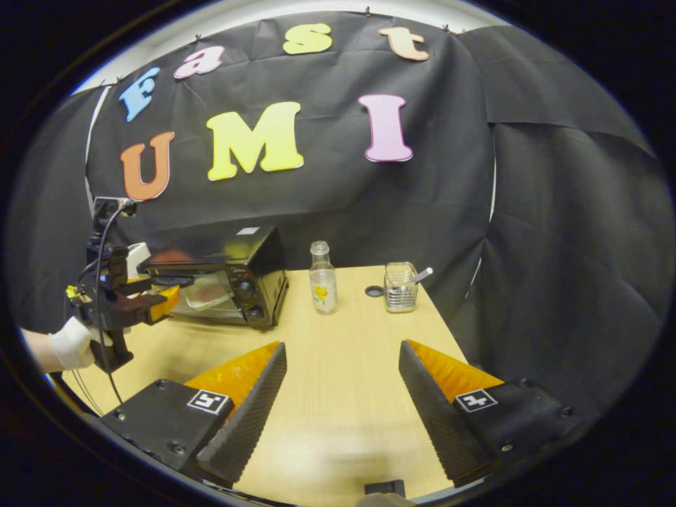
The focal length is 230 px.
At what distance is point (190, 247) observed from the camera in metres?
0.488

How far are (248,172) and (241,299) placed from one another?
1.707ft

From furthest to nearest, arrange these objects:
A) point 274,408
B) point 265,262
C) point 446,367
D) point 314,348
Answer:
point 265,262, point 314,348, point 274,408, point 446,367

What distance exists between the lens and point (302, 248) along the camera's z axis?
81.8 cm

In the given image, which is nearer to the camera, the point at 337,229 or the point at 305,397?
the point at 305,397

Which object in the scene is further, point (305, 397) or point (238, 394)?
point (305, 397)

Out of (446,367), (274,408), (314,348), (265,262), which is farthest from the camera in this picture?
(265,262)

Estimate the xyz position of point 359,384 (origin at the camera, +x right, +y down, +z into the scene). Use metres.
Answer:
(0.037, 0.257, 0.326)

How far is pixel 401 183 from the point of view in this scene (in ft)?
2.413

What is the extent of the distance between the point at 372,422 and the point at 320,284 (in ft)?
1.089

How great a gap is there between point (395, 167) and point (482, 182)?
37.7 cm

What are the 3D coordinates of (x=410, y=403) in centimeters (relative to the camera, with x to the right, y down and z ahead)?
(11.9, 27.7, 27.3)

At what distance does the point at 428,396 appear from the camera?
0.081m

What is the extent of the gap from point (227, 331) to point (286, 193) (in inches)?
20.87

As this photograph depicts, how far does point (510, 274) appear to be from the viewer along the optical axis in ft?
2.182

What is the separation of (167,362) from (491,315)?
1136 mm

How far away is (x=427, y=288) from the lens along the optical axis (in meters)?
0.924

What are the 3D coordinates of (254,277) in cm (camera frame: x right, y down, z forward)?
(-15.7, 5.1, 40.2)

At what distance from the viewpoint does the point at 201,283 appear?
42.2cm

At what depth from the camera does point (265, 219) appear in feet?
2.518

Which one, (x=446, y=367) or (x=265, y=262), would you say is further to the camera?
(x=265, y=262)

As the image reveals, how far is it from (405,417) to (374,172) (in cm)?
76.5

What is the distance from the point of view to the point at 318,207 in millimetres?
760
